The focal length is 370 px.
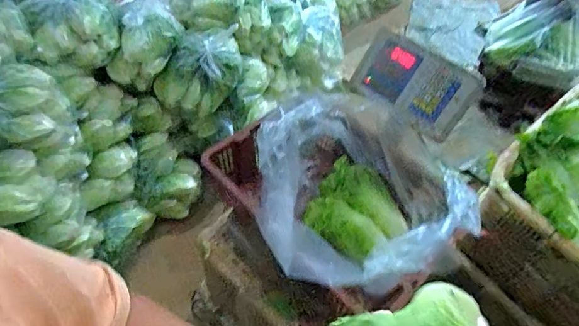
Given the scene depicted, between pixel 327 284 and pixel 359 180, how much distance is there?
317 mm

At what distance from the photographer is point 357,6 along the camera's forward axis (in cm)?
223.0

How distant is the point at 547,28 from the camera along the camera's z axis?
5.276 feet

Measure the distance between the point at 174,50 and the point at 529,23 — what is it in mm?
1505

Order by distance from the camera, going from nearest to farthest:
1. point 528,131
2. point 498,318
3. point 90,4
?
point 528,131 → point 498,318 → point 90,4

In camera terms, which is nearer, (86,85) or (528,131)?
(528,131)

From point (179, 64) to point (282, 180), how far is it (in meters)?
0.909

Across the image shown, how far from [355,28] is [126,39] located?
5.059 ft

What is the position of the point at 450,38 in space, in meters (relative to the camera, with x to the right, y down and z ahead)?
(0.977, -0.759, 2.279)

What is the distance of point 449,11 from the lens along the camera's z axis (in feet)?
7.733

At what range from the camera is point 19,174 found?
3.319 feet

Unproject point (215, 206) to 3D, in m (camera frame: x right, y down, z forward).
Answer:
(-0.292, 0.171, 1.483)

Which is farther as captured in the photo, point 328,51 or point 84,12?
point 328,51

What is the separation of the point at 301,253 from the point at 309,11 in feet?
5.251

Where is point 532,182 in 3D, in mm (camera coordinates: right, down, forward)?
(526, 43, 813)

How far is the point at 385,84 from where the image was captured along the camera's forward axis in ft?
2.632

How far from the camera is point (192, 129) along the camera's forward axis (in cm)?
159.4

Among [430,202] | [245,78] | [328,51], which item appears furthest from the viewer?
[328,51]

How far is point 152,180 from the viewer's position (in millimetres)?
1445

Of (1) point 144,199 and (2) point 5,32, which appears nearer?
(2) point 5,32

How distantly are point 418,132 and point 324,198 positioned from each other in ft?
0.768

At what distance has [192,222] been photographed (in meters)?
1.486

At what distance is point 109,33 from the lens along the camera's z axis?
125.9 cm
